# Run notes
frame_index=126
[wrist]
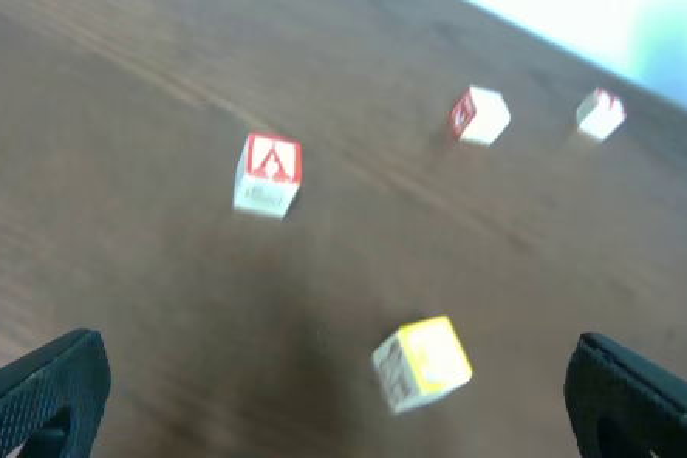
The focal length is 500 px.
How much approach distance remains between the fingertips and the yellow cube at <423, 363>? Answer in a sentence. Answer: The remaining forward travel before the fingers are even with the yellow cube at <423, 363> is 0.095 meters.
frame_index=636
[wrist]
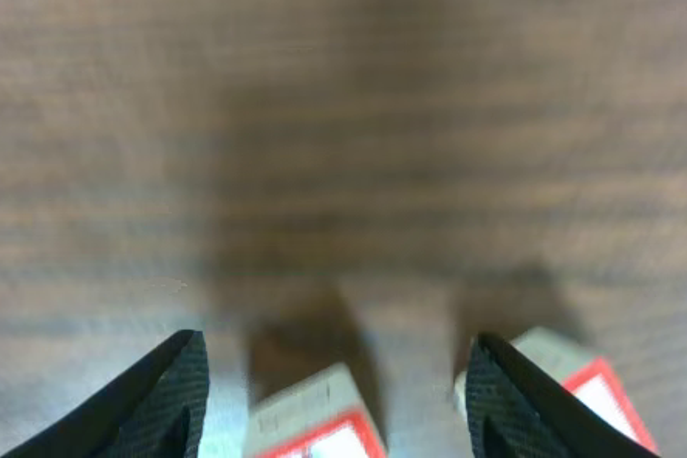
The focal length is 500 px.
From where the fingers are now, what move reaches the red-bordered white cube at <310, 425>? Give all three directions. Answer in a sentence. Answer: My fingers reach the red-bordered white cube at <310, 425> once I move 0.004 meters left, 0.025 meters down and 0.005 meters forward.
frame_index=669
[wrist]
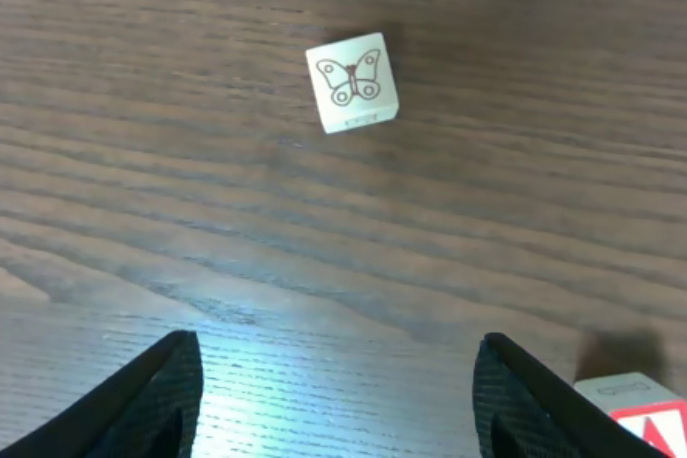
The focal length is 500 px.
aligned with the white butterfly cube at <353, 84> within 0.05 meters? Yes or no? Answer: Yes.
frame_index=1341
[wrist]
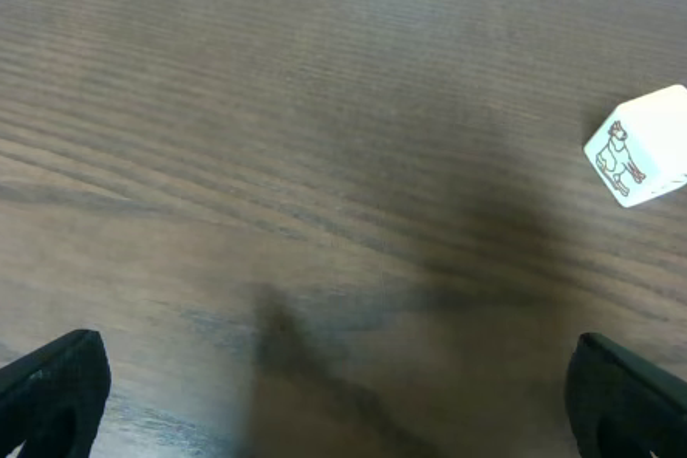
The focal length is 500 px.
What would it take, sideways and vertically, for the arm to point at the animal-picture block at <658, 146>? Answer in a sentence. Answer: Lining up the fingers on the animal-picture block at <658, 146> means moving them 0.113 meters right and 0.007 meters up.
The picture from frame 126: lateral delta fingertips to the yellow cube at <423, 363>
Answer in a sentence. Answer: The lateral move that lines the hand up with the yellow cube at <423, 363> is 0.040 meters right.
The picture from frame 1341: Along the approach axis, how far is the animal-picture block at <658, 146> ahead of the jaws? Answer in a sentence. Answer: The along-axis distance from the fingertips to the animal-picture block at <658, 146> works out to 0.090 meters.
